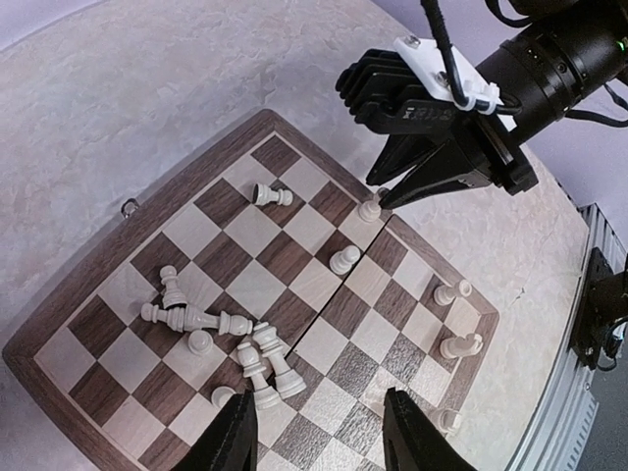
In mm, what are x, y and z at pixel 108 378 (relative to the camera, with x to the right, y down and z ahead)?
(-127, 87, 174)

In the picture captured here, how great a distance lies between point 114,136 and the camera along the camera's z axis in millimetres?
258

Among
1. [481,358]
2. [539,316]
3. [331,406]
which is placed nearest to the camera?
[331,406]

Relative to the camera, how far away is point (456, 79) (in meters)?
0.117

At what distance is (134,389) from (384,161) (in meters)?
0.220

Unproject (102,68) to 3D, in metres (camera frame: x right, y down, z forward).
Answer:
(-0.216, -0.171, 0.278)

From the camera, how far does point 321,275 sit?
246mm

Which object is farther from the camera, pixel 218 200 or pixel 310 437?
pixel 218 200

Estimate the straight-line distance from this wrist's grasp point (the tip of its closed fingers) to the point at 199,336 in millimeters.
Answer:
114

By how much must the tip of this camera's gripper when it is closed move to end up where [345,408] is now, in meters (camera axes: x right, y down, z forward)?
(0.020, 0.066, 0.120)

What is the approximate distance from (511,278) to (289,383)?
282mm

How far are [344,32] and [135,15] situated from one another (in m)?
0.273

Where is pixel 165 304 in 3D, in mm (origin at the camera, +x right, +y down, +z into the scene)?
(-90, 41, 193)

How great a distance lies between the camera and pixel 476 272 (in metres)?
0.329

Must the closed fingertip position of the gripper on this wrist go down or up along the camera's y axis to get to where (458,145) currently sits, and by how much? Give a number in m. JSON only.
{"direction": "up", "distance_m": 0.102}

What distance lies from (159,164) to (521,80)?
0.875 feet

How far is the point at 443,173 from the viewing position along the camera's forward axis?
19.5 centimetres

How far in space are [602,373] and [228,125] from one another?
0.570 m

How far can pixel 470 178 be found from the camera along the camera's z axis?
193mm

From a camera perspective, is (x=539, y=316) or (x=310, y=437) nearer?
(x=310, y=437)

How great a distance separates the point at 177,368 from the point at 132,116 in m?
0.220

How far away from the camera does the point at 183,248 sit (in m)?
0.221

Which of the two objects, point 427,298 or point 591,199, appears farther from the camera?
point 591,199

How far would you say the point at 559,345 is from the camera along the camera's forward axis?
1.104ft

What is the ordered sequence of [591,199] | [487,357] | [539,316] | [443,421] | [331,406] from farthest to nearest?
[591,199], [539,316], [487,357], [331,406], [443,421]

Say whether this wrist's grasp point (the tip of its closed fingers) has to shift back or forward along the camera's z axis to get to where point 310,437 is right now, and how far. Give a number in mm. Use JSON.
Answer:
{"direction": "forward", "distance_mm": 106}

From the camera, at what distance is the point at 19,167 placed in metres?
0.218
